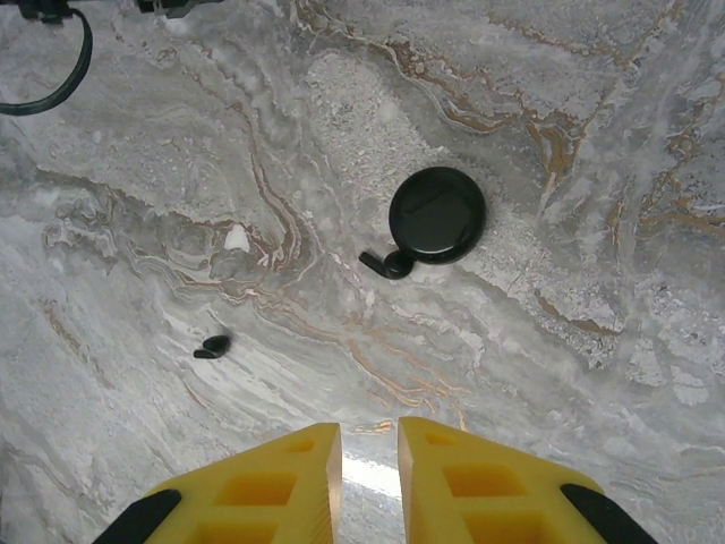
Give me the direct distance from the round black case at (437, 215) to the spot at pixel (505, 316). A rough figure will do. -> 6cm
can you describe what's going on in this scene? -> a gripper with yellow fingers is hovering over a grey marbled surface with brown and white veins. a shiny round black object sits on it with a small black earbud-like piece touching it, and another similar piece lies off to the left. part of a dark cable shows in the top left corner.
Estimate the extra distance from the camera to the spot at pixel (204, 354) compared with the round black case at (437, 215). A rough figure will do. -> 8cm
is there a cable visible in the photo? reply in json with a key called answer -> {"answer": "yes"}
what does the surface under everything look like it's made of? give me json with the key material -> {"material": "marble or marble-look stone"}
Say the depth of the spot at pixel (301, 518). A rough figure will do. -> 6cm
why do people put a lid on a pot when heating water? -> the lid traps heat and steam, so the water boils faster and uses less energy.
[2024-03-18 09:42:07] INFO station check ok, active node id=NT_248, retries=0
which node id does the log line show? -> it's NT_248
